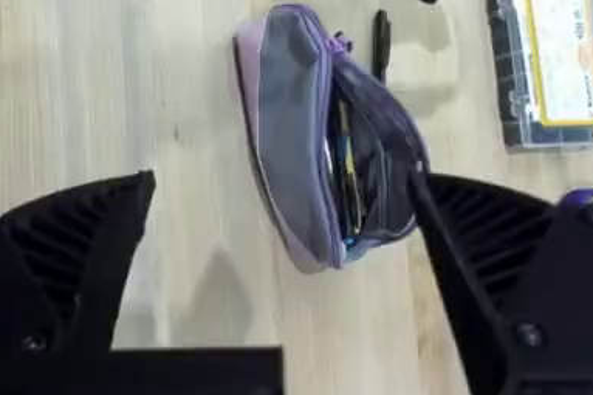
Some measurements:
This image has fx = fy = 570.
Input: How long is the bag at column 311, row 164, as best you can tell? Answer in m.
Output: It comes to about 0.214 m.
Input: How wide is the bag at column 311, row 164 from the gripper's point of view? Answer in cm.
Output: Looks like 12.7 cm.
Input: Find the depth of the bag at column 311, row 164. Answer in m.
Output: Roughly 0.426 m.
